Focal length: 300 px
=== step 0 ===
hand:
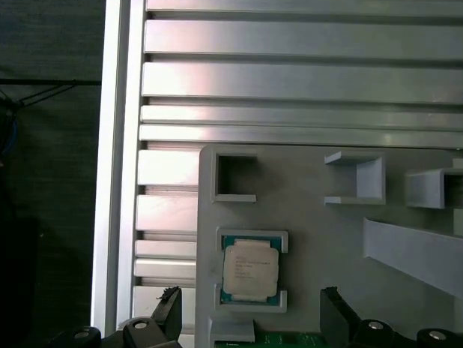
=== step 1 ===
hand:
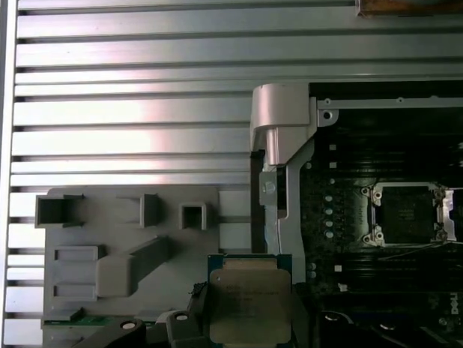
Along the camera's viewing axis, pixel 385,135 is 34 cm out.
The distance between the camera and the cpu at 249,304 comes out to 15 cm.
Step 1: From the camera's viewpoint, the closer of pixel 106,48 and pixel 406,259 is pixel 406,259.
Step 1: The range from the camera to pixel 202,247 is 36 cm.
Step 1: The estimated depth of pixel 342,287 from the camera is 32 cm.
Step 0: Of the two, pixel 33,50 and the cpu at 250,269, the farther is pixel 33,50.
